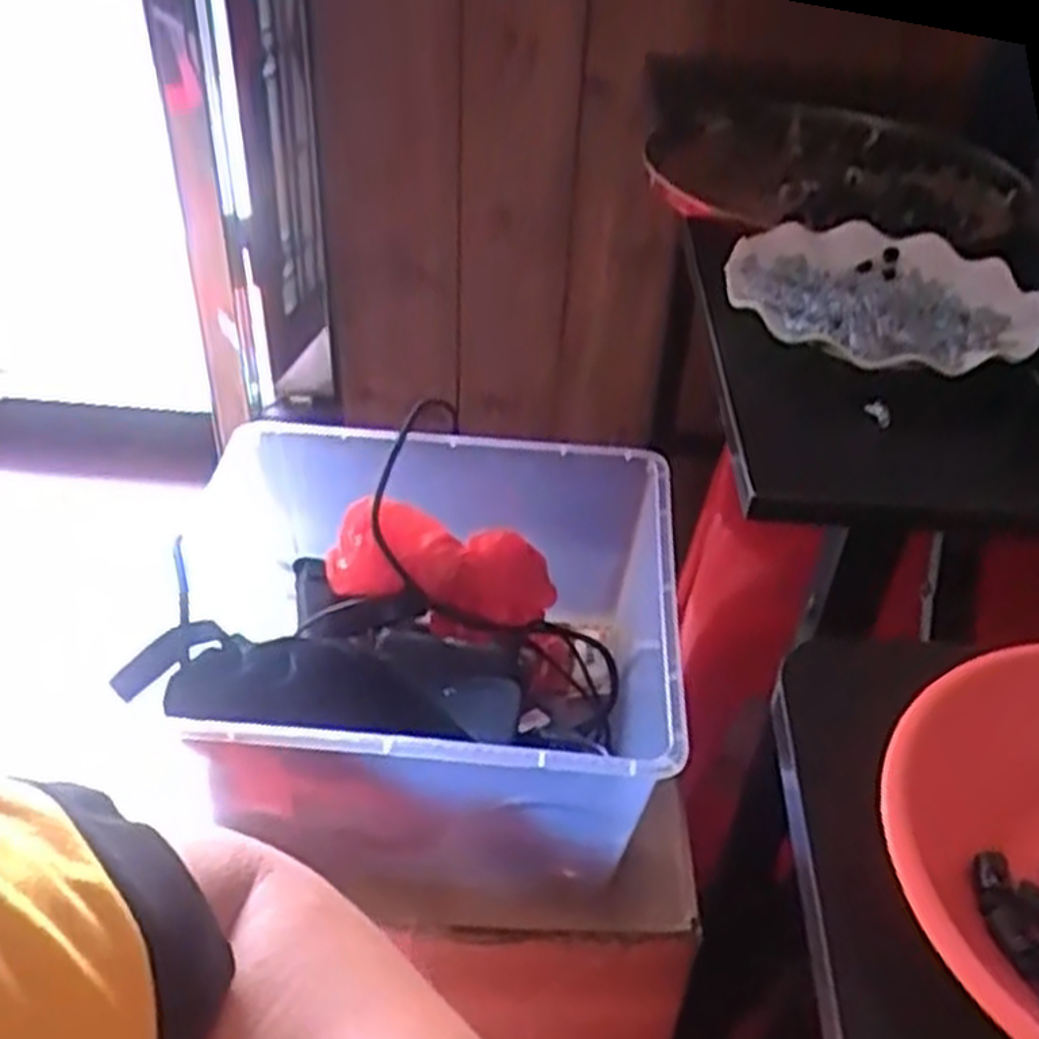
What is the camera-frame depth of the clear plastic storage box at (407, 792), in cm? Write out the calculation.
Edges: (167, 725), (688, 725)
Real size across the view ≈ 33.5 cm
Apparent size = 688 − 167 = 521 px
Focal length ≈ 1060 px
Distance = focal length × real size ÷ apparent size = 1060 × 33.5 ÷ 521 = 68.2 cm
